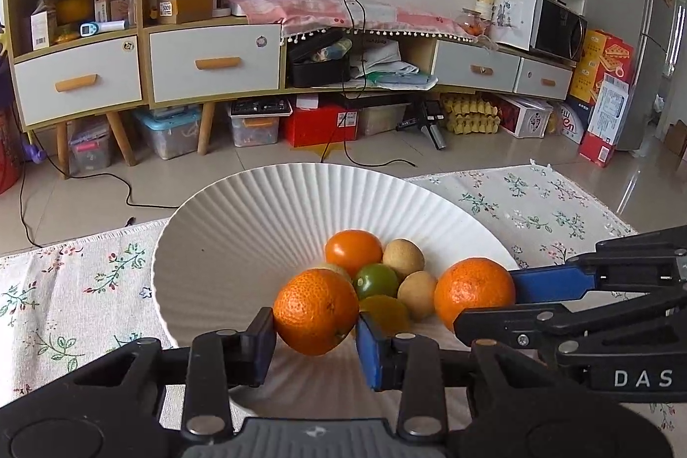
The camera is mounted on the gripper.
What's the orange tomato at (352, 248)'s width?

3.1 cm

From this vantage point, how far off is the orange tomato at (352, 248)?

21.2 cm

